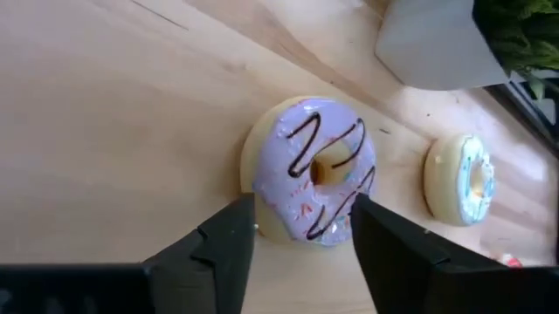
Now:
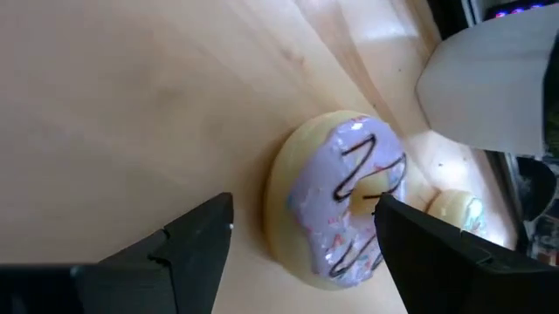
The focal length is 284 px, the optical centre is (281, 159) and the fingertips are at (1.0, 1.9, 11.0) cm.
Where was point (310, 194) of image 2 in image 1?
[267, 176]
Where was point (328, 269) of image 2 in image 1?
[305, 233]
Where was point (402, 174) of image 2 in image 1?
[362, 138]
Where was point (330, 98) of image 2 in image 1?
[283, 89]
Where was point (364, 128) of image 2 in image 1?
[307, 109]
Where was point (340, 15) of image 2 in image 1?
[268, 14]
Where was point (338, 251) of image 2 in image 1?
[310, 217]
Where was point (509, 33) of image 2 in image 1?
out of view
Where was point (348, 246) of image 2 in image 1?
[320, 211]
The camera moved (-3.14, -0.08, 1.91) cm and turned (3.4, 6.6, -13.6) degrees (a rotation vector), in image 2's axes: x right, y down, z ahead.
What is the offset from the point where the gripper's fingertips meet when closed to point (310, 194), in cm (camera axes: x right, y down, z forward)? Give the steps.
Same point in image 1: (267, 176)
Lens distortion: small
With the camera's turn undone = (267, 176) rotated by (-3.4, -6.6, 13.6) degrees = (228, 185)
Parallax in x = 228 - 310 = -82 px
Pixels from centre = 228 - 281 = -53 px
Depth = (focal length × move right - pixels from centre × move ahead) / parallax = (284 × (-3.14) - (-53) × 1.91) / (-82) = (-891.76 - (-101.23)) / (-82) = -790.53 / (-82) = 9.6 cm
Right of the camera = (x - centre x) × depth / focal length = (310 - 281) × 9.6 / 284 = 1.0 cm
Down from the camera = (y - centre y) × depth / focal length = (194 - 159) × 9.6 / 284 = 1.2 cm
Offset = (right, down, depth) - fingertips = (1.0, 1.2, 9.6) - (1.0, 1.9, 11.0) = (0.0, -0.7, -1.4) cm
Is that point where the fingertips would close? maybe
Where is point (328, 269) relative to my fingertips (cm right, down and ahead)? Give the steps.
Same point in image 1: (305, 233)
Lens distortion: small
With the camera's turn undone = (305, 233) rotated by (-3.4, -6.6, 13.6) degrees = (252, 251)
Parallax in x = 252 - 328 = -76 px
Pixels from centre = 252 - 281 = -29 px
Depth = (focal length × move right - pixels from centre × move ahead) / parallax = (284 × (-3.14) - (-29) × 1.91) / (-76) = (-891.76 - (-55.39)) / (-76) = -836.37 / (-76) = 11.0 cm
Right of the camera = (x - centre x) × depth / focal length = (328 - 281) × 11.0 / 284 = 1.8 cm
Down from the camera = (y - centre y) × depth / focal length = (269 - 159) × 11.0 / 284 = 4.3 cm
Offset = (right, down, depth) - fingertips = (1.8, 4.3, 11.0) - (1.0, 1.9, 11.0) = (0.8, 2.4, 0.0) cm
Is that point where the fingertips would close? no
